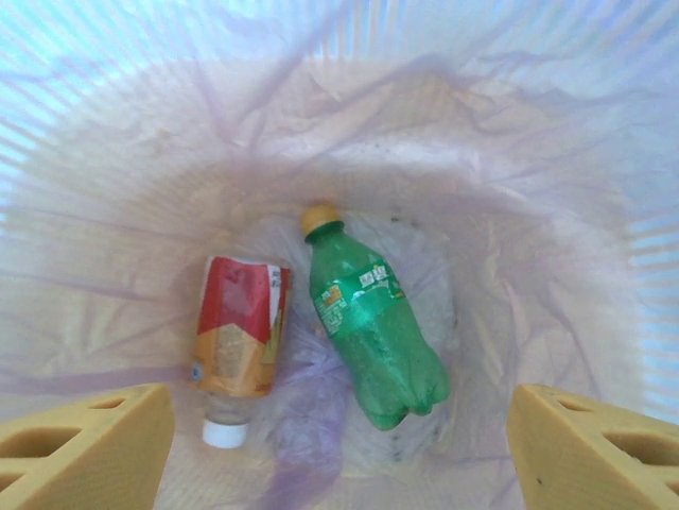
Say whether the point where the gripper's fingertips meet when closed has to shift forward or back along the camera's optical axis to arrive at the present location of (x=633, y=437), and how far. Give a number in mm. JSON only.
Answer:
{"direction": "back", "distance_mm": 23}

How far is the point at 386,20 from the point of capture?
0.125m

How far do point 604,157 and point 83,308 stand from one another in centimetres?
21.5

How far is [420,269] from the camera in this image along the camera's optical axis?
33.7 cm

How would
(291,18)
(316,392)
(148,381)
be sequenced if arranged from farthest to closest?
(316,392)
(148,381)
(291,18)

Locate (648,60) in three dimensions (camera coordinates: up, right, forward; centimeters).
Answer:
(5.1, 8.3, 11.1)

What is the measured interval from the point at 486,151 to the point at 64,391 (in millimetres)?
213

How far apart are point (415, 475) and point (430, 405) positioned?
67mm

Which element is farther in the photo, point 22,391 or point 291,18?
point 22,391

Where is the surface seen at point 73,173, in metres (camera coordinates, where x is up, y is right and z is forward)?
(0.030, -0.101, 0.159)

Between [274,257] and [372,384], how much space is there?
0.127 metres

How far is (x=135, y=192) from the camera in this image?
0.657 feet

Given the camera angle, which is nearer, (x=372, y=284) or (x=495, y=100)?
(x=495, y=100)

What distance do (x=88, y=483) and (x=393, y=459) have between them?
0.296 m

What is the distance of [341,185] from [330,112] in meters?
0.098

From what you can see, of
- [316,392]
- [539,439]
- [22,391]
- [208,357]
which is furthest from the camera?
[316,392]

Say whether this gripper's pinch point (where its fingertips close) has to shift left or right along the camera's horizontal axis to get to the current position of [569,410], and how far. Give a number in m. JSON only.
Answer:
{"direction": "right", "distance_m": 0.042}

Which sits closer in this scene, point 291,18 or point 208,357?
point 291,18

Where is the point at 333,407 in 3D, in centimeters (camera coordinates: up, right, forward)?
(-11.9, -0.3, 32.1)

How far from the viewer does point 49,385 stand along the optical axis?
0.166 metres

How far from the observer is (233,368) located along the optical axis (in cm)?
27.4

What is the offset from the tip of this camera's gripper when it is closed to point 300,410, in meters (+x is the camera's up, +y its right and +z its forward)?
(-0.088, -0.029, 0.228)

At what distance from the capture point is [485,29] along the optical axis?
0.405 feet

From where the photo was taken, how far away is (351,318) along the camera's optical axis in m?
0.278

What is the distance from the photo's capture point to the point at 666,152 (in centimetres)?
12.1

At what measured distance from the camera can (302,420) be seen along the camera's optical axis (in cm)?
32.0

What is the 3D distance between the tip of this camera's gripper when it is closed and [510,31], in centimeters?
11.5
